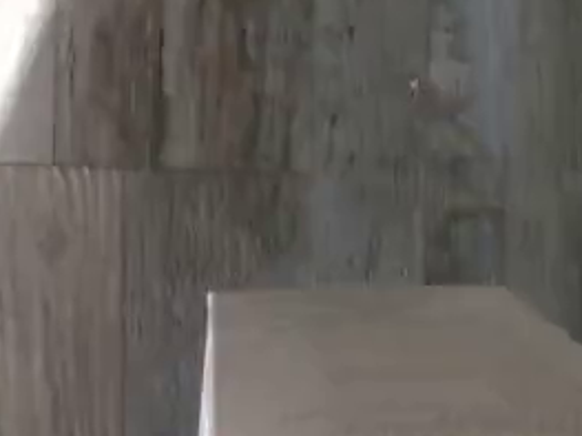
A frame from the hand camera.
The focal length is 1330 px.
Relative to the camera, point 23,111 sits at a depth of 615 millimeters.
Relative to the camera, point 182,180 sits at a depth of 624 millimeters.
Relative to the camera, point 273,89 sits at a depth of 623 millimeters.
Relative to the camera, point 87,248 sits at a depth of 624 millimeters.
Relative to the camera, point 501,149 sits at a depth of 636 millimeters.
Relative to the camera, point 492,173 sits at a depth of 637 millimeters.
